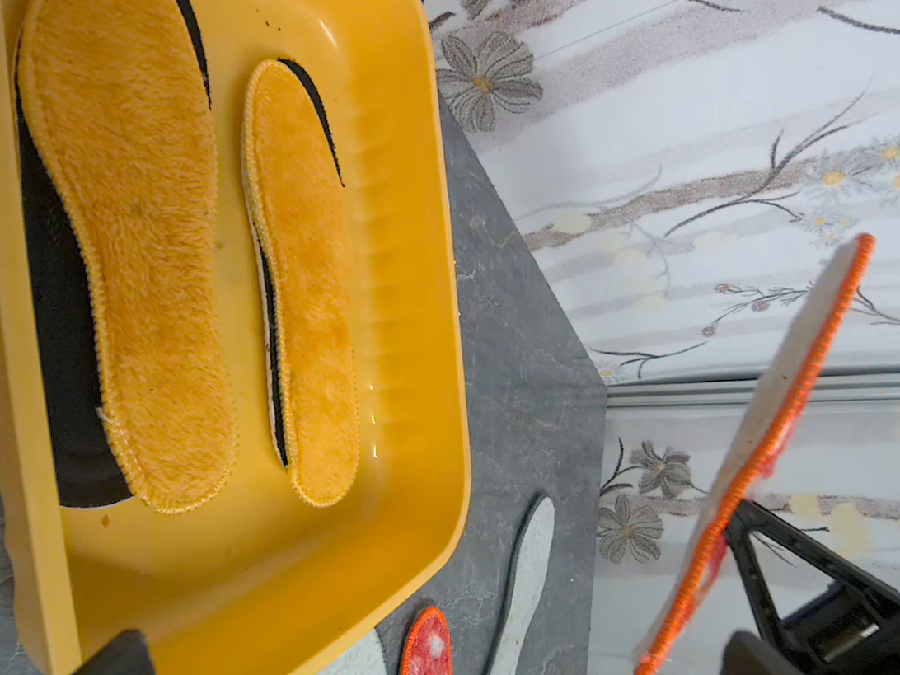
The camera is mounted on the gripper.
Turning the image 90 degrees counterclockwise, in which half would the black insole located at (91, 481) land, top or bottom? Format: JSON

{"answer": "bottom"}

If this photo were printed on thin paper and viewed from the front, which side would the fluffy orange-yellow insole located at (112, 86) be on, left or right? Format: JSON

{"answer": "left"}

